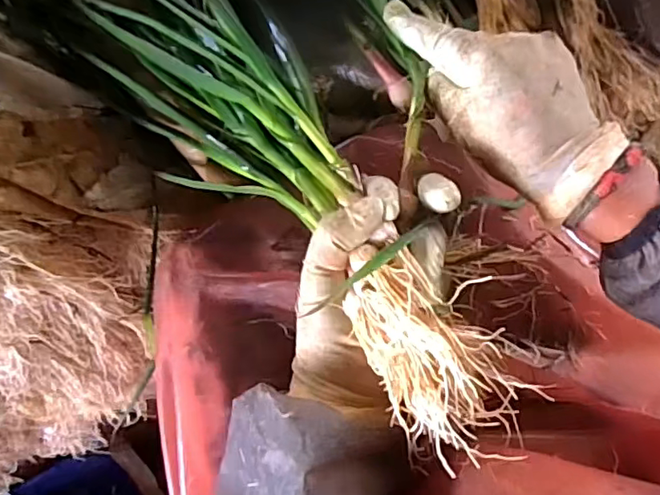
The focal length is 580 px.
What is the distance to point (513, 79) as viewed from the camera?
0.286 metres

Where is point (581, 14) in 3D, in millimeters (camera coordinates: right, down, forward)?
(181, -163, 404)

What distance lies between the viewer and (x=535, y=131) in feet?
0.942

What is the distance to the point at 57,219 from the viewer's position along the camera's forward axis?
0.444 metres

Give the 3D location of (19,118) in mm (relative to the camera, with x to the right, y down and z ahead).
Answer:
(-226, -93, 453)

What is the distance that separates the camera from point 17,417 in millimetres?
553

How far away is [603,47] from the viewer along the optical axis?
1.358 feet

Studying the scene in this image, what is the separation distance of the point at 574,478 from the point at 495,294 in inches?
7.01

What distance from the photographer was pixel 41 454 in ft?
2.081

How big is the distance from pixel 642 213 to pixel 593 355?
0.147 meters

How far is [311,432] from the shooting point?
0.283 m

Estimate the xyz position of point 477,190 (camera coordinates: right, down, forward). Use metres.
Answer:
(0.110, -0.040, 0.413)

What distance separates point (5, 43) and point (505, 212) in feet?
1.314

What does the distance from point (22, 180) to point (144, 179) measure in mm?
86

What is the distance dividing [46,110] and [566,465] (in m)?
0.438

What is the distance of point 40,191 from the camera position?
17.25 inches

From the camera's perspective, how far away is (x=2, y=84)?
1.518ft
